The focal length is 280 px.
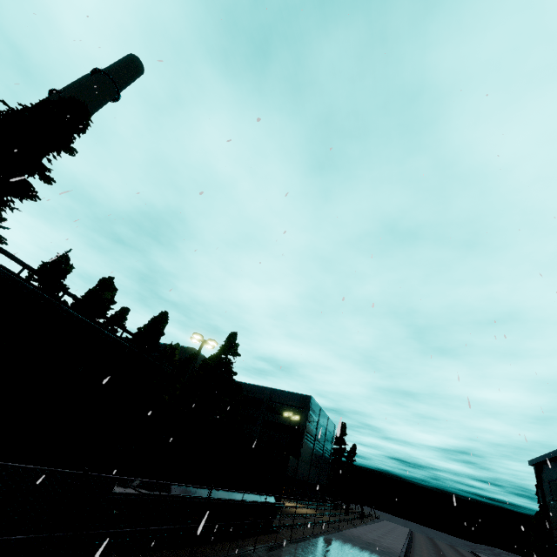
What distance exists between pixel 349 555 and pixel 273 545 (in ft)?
19.9

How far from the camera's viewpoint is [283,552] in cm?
1353

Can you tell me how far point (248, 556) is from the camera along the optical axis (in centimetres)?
1195

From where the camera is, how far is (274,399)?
52.2 m

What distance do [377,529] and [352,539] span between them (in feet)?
67.4

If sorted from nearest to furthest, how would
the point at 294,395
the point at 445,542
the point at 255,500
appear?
the point at 255,500 < the point at 294,395 < the point at 445,542

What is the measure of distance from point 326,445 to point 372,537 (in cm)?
3363

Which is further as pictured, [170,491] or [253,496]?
[253,496]

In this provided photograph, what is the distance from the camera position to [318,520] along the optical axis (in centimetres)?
2819

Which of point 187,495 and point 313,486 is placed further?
point 313,486

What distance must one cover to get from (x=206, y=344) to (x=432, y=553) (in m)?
41.0

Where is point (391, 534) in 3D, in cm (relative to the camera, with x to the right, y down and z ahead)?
(1525, 3468, 3769)

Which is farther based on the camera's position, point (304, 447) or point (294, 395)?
point (294, 395)

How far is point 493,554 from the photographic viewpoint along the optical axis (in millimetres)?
63031

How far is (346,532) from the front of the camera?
26.8 metres

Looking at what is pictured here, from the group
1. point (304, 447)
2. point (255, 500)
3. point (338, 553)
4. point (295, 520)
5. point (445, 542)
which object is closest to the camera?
point (255, 500)

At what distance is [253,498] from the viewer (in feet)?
48.2

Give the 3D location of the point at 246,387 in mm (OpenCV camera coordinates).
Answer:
(-6341, 21803, 55594)

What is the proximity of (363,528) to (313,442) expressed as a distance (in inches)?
741

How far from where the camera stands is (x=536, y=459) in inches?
1797

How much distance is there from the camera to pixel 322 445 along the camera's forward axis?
58.2 metres

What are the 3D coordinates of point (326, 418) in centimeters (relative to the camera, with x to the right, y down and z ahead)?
(1060, 3064, 6109)

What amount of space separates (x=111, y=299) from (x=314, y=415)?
40.5 m
